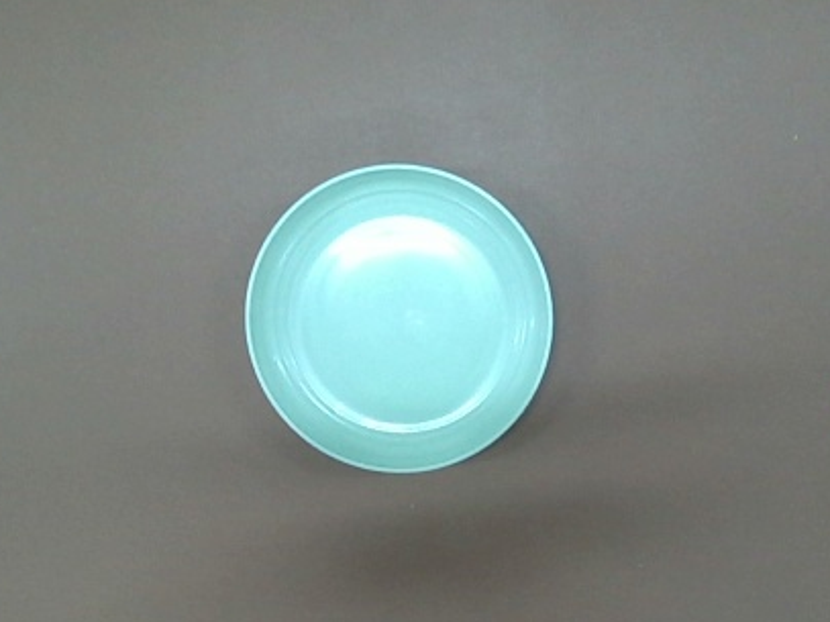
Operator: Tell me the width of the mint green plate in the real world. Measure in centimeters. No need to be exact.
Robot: approx. 20 centimetres
